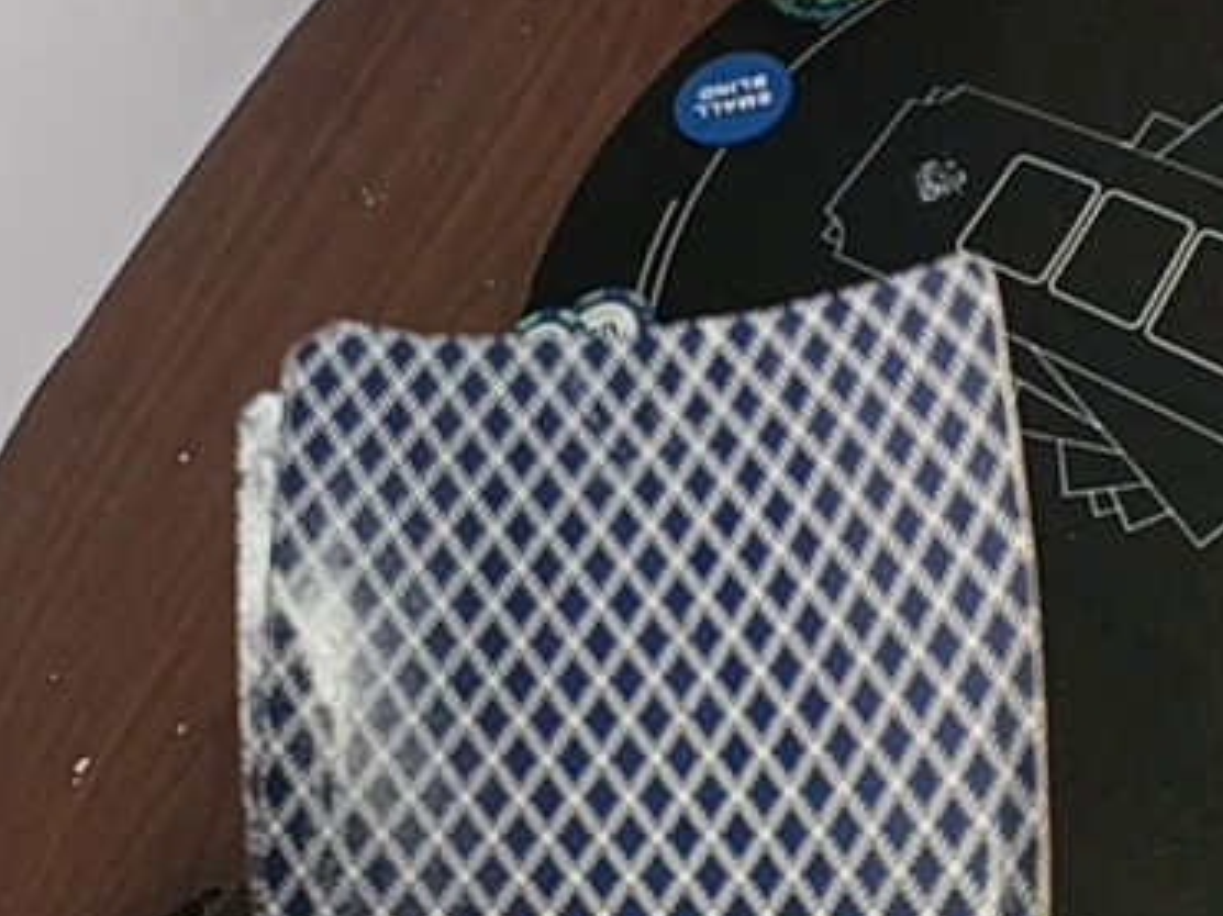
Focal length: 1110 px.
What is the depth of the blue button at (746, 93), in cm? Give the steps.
Real size ≈ 4.8 cm
Opposite edges: (679, 128), (788, 73)
Size in pixels = √((788 - 679)² + (128 - 73)²) = 122 px
Depth = focal length × real size / size in pixels = 1110 × 4.8 / 122 = 43.7 cm
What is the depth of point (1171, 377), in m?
0.30
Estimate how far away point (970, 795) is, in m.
0.07
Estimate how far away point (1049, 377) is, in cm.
31.6
